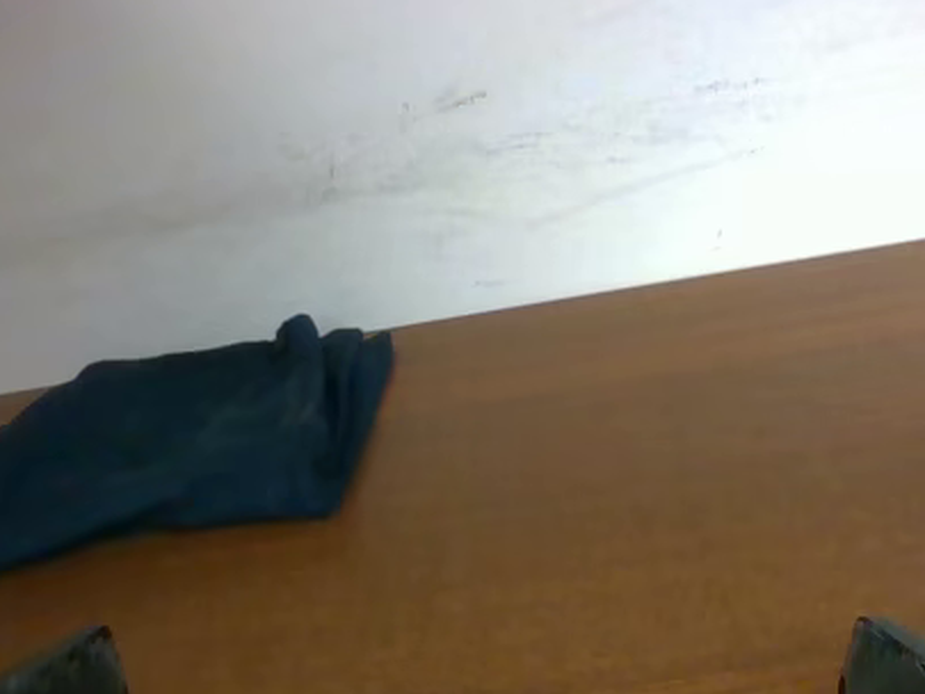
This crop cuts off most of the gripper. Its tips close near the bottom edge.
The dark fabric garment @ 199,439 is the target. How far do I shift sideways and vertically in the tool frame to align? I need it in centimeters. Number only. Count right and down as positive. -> [-18.6, 15.9]
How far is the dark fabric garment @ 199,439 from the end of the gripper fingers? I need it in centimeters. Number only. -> 42.1
